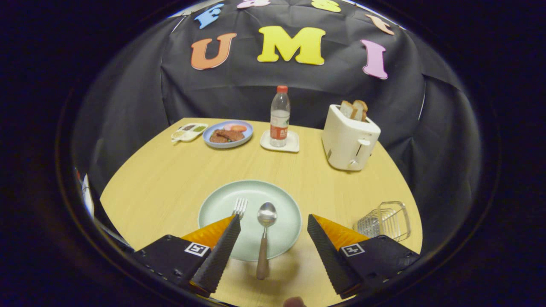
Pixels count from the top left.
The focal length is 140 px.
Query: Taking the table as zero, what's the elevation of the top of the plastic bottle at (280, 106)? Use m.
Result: 0.221
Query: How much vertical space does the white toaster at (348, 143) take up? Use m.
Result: 0.164
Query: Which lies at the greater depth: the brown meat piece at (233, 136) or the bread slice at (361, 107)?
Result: brown meat piece
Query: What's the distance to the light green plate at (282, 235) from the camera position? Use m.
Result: 0.215
